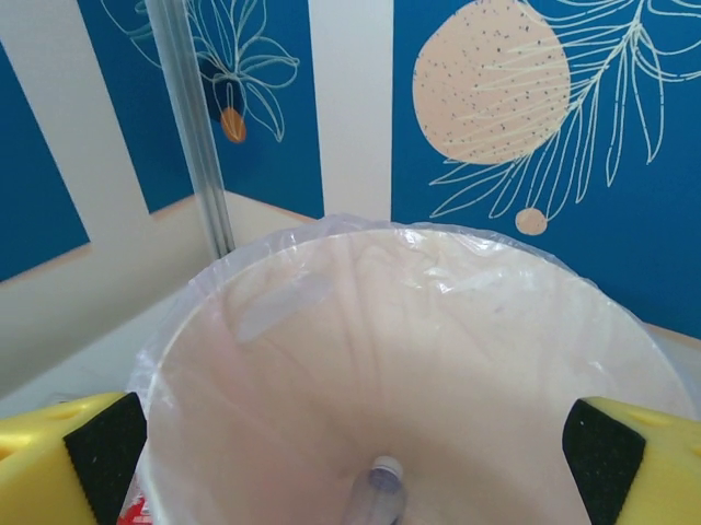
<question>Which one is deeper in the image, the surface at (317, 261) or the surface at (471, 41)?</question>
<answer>the surface at (471, 41)</answer>
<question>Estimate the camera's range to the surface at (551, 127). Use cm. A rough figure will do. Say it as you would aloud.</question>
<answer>forty-four centimetres</answer>
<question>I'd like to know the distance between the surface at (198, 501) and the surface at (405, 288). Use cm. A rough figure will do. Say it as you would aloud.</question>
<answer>twenty centimetres</answer>
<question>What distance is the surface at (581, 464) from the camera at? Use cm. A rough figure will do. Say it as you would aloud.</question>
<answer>nine centimetres</answer>
